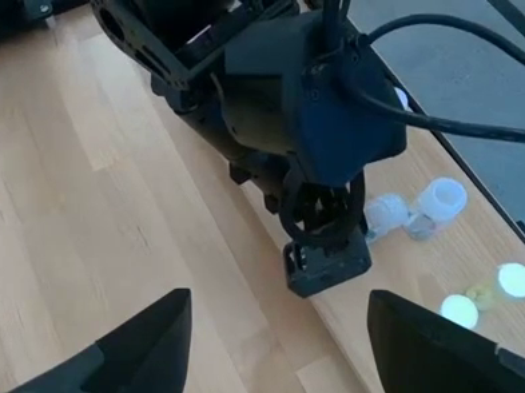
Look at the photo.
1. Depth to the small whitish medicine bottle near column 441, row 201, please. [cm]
Close to 34.3 centimeters.
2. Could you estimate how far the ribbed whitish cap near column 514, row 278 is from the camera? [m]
Looks like 0.322 meters.
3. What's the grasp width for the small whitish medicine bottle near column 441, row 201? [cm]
About 3.2 centimeters across.
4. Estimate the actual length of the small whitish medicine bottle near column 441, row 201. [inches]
It's about 2.5 inches long.
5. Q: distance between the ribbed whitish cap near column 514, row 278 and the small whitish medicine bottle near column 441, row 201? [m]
0.079 meters
